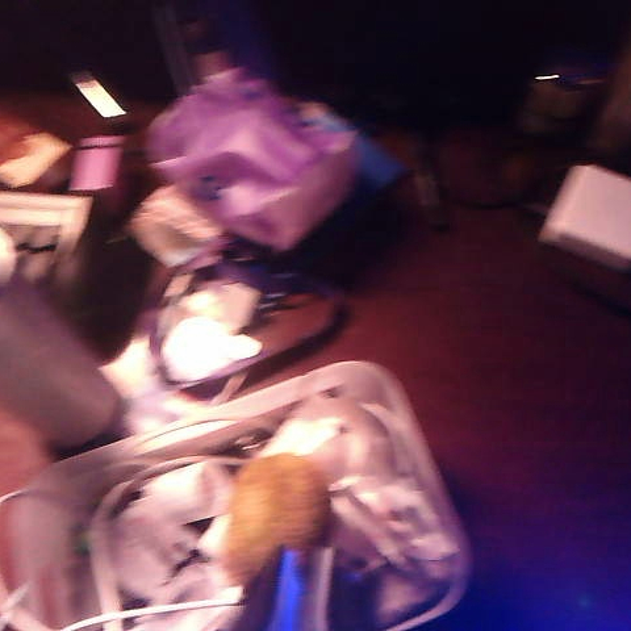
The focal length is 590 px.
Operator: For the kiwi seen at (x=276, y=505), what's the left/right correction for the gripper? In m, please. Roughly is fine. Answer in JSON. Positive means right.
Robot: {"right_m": -0.04}
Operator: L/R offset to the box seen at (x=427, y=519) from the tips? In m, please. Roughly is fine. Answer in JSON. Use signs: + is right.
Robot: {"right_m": 0.04}
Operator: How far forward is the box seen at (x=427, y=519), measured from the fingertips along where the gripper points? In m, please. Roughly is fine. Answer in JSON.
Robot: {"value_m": 0.16}
